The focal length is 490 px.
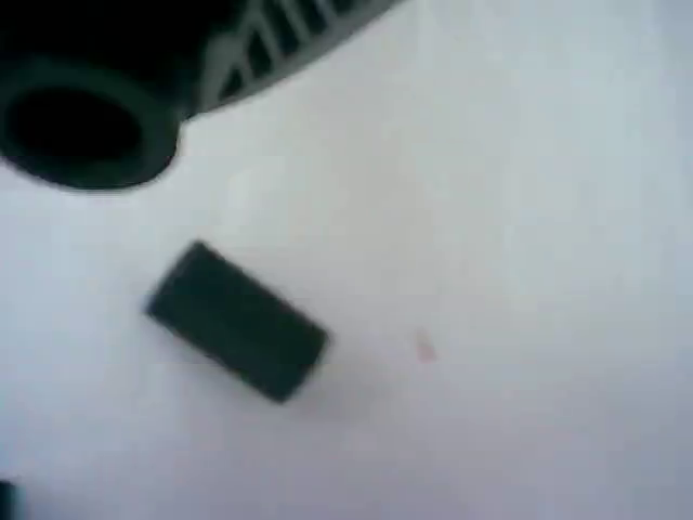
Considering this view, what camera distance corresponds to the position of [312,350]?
0.394 feet

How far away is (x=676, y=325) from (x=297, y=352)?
0.149 metres

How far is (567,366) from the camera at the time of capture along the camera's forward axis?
165 mm

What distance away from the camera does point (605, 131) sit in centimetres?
17.4

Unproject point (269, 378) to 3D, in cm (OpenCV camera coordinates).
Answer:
(-1.7, 3.0, 11.8)

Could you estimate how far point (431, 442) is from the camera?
148 mm

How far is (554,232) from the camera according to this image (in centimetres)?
16.5

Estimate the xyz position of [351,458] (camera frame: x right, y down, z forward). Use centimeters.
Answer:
(0.3, 5.9, 14.1)

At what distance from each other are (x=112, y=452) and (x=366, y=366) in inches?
2.72

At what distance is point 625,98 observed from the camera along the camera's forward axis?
0.178 metres

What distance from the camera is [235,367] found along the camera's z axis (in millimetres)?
117

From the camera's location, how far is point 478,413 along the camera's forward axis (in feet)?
0.504

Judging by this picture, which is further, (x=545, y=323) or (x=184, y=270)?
(x=545, y=323)

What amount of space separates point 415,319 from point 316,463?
5.0 centimetres

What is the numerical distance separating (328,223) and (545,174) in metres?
0.078

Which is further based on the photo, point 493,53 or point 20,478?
point 493,53

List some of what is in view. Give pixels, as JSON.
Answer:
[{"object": "held sleeve", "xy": [80, 128]}]
